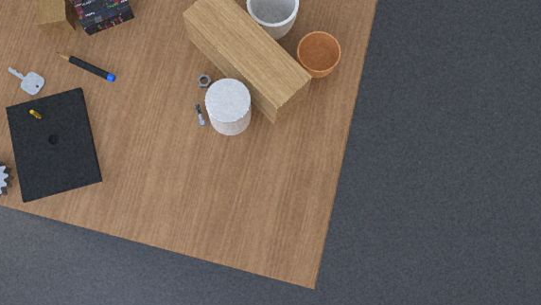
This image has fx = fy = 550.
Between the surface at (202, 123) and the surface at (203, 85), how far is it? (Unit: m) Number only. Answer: 0.051
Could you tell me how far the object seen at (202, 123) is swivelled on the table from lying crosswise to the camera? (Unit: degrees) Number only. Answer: 72
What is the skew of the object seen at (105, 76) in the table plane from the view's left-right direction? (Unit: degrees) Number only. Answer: 25
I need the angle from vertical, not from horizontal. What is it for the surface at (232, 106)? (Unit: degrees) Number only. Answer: 90
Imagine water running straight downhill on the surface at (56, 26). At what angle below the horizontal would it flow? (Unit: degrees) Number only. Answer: 90
